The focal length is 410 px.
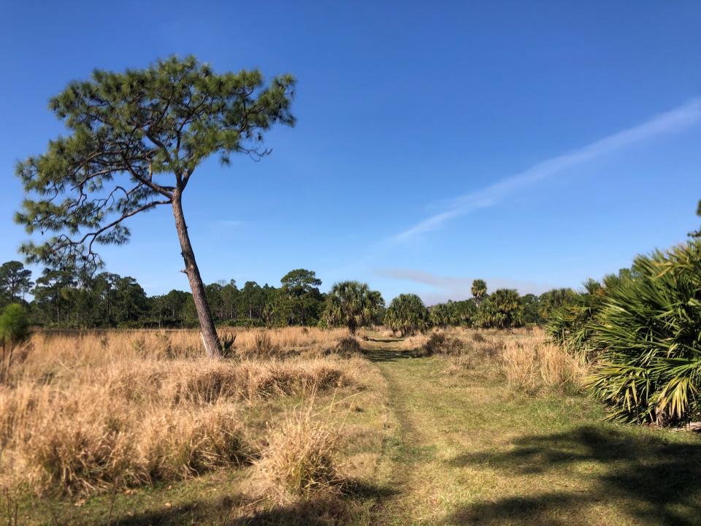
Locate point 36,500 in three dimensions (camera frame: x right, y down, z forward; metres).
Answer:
(-2.81, 2.13, 3.71)

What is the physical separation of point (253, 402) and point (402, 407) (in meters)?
2.92

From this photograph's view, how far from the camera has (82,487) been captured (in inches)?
156

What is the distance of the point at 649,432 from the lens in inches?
234

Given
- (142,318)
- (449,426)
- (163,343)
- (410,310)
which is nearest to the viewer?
(449,426)

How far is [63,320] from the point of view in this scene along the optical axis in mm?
67000

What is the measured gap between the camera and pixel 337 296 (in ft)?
89.2

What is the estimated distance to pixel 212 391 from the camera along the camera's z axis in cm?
786

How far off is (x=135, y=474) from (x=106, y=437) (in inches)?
21.3

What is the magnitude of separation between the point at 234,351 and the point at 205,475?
9.53 metres

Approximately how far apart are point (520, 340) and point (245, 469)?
19099mm

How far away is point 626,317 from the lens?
6.88m

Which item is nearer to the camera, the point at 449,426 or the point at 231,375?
the point at 449,426

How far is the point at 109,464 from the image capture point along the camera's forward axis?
4152 millimetres

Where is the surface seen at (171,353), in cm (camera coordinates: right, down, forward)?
(-564, 286, 1303)

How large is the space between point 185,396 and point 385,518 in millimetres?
5151

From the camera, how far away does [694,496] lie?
390 centimetres

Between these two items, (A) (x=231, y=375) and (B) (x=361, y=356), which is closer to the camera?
(A) (x=231, y=375)

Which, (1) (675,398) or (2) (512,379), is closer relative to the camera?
(1) (675,398)

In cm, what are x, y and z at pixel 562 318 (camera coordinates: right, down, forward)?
(648, 168, 1266)

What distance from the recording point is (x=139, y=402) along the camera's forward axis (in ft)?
21.6

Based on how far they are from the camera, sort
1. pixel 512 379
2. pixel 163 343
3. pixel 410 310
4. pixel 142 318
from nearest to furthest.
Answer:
1. pixel 512 379
2. pixel 163 343
3. pixel 410 310
4. pixel 142 318

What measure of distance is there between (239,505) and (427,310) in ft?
128
